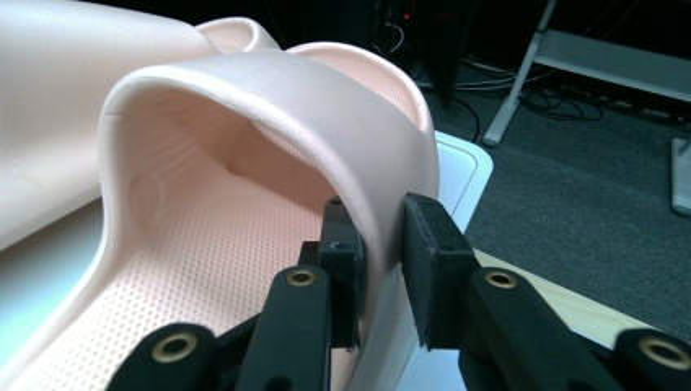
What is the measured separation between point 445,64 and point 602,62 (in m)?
0.66

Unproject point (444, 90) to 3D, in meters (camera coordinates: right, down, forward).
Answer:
(0.440, -0.467, 1.573)

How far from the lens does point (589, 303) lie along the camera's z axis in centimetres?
36.9

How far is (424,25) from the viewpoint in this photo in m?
1.74

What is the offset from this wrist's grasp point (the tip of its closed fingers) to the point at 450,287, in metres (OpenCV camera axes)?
(0.012, 0.012, -0.043)

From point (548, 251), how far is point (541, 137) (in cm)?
65.5

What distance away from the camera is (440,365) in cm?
30.6

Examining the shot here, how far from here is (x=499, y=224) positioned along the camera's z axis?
1293 mm

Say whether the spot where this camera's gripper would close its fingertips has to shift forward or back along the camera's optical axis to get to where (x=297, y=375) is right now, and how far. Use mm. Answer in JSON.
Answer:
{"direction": "back", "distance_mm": 67}

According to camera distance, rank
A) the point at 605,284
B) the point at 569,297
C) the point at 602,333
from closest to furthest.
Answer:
the point at 602,333, the point at 569,297, the point at 605,284

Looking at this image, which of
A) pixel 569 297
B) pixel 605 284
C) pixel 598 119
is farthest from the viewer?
pixel 598 119

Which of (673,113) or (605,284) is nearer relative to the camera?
(605,284)

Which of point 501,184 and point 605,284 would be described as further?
point 501,184

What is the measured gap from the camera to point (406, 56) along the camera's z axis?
1909 mm

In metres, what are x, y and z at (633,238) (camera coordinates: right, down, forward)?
(1.033, 0.156, 1.260)

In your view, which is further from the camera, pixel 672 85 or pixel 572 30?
pixel 572 30

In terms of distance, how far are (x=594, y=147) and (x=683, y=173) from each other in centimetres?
32.4

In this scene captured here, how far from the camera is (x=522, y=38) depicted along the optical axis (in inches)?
72.08

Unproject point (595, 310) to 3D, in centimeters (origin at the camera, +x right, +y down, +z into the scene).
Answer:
(25.9, 11.9, 36.3)

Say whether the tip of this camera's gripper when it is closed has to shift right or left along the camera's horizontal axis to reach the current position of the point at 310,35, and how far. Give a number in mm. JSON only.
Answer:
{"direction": "left", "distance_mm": 153}

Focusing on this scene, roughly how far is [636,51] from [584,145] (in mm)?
409

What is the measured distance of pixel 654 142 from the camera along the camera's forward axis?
1.62m

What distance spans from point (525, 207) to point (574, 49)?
76.5 centimetres

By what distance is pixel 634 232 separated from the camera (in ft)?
4.20

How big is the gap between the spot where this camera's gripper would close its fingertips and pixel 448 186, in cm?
11.3

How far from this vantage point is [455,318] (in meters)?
0.07

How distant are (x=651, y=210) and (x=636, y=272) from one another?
332 millimetres
